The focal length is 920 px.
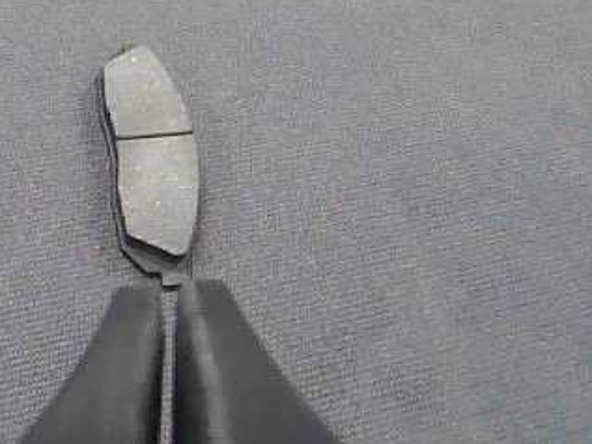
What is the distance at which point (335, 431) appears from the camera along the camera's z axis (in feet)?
1.095

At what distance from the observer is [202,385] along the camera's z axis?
0.094 m

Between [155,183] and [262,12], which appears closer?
[155,183]

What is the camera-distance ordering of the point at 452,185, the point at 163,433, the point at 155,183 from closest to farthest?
1. the point at 163,433
2. the point at 155,183
3. the point at 452,185

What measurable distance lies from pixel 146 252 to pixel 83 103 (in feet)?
0.248

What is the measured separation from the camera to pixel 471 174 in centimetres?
40.5

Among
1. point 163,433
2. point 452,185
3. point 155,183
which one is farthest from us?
point 452,185

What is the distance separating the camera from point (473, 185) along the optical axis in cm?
40.2

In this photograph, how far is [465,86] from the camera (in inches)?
16.94

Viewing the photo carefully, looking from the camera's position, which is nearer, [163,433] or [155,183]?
[163,433]

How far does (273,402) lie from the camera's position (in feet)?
0.296

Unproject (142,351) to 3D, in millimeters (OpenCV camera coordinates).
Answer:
(-16, 14, 99)

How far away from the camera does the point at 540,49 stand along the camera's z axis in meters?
0.454

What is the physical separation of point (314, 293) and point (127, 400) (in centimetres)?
27.1

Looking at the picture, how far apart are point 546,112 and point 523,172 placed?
3.9cm

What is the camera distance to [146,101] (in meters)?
0.367

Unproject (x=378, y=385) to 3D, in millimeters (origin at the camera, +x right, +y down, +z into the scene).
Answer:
(28, 58, 346)

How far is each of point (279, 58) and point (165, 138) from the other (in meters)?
0.080

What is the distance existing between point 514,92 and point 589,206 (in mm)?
62

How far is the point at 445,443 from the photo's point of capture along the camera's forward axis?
34.2 centimetres

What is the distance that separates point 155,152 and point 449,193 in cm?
12.5

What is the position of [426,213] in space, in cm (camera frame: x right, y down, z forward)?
(5.3, -0.4, 38.9)
